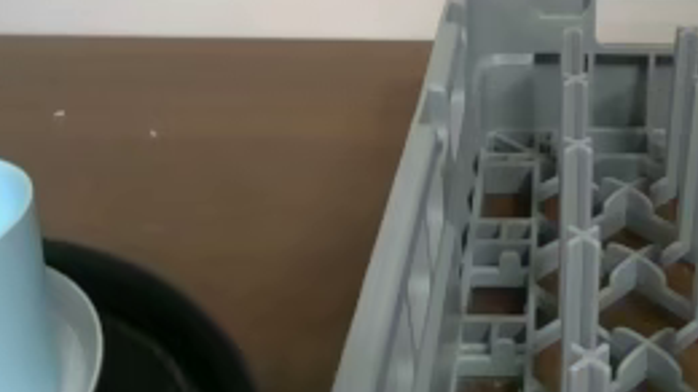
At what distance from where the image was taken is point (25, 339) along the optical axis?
318 mm

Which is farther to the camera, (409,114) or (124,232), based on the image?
(409,114)

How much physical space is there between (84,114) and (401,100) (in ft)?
0.64

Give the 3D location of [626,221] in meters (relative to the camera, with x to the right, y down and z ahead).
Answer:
(0.130, 0.013, 0.396)

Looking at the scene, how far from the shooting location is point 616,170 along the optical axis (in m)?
0.43

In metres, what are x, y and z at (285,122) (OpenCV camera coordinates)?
(-0.035, -0.045, 0.546)

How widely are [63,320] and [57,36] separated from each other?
1.307 ft

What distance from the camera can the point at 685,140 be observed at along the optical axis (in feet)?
1.30

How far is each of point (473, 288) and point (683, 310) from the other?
88 millimetres

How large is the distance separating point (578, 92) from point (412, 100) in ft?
0.59

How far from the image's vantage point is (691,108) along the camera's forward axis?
0.36m

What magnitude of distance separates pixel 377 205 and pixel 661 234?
0.15 metres

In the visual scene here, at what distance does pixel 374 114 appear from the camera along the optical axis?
1.789 ft

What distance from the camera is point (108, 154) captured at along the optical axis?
0.53 m

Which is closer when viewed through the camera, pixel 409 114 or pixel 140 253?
pixel 140 253

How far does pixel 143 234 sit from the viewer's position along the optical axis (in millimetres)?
459

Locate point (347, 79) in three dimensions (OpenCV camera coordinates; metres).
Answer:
(0.001, -0.078, 0.590)

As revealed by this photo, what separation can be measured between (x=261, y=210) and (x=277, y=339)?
0.10m

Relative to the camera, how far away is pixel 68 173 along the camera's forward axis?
520 mm

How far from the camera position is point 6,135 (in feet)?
1.86
